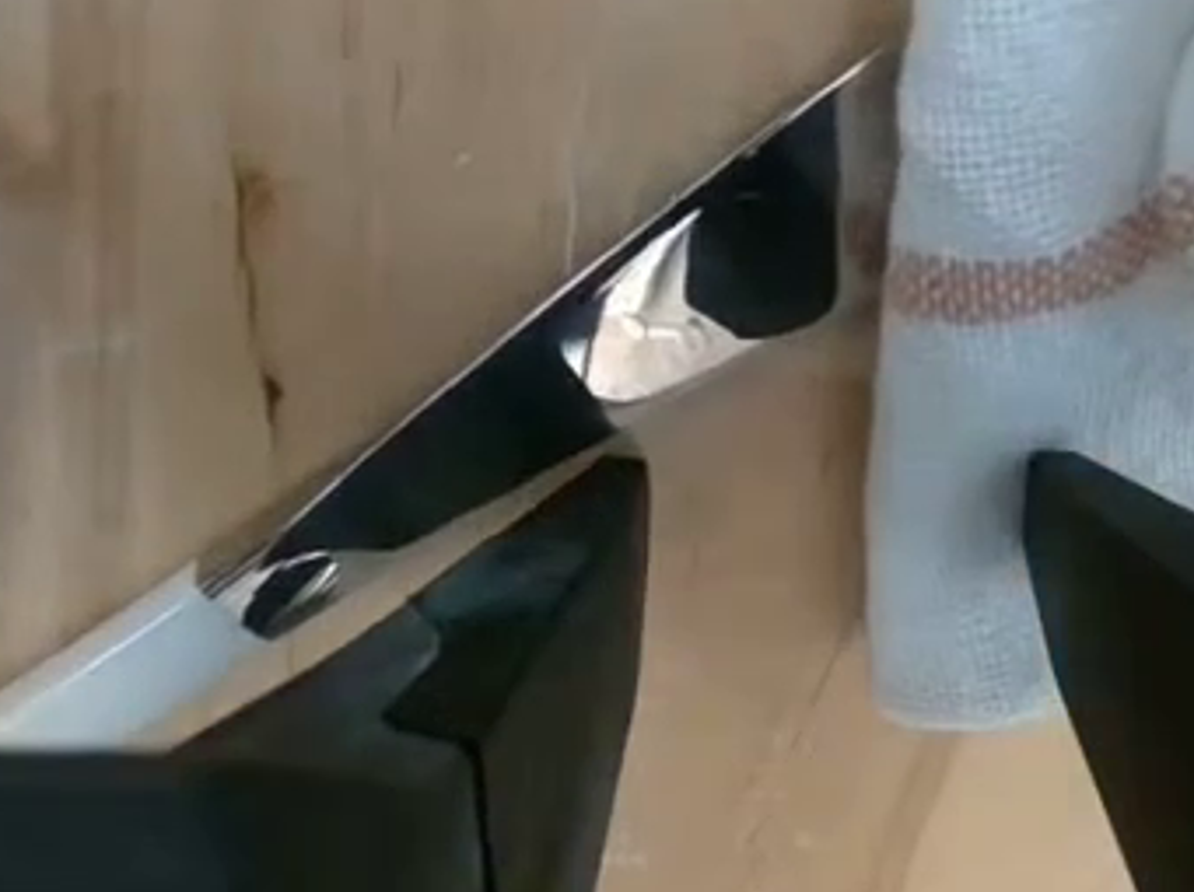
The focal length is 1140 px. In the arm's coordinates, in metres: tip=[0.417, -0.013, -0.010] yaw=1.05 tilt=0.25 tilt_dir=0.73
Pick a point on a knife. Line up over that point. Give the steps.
Knife: pixel (751, 260)
Going straight down, the gripper lands at: (834, 514)
Offset right in the picture ≈ -0.009 m
Offset up in the picture ≈ 0.028 m
Picture right, in the arm's axes = (cos(yaw), sin(yaw)) = (cos(1.05), sin(1.05)) = (0.498, 0.867)
Picture up, in the arm's axes = (-sin(yaw), cos(yaw)) = (-0.867, 0.498)
Move = offset right × picture right + offset up × picture up = -0.009 × (0.498, 0.867) + 0.028 × (-0.867, 0.498) = (-0.029, 0.006) m
Goal = tip + move = (0.417, -0.013) + (-0.029, 0.006) = (0.388, -0.007) m
Distance to move = √((-0.029)² + 0.006²) = 0.030 m
Lined up before the move (within 0.02 m)? 0.030 ≥ 0.02, so no
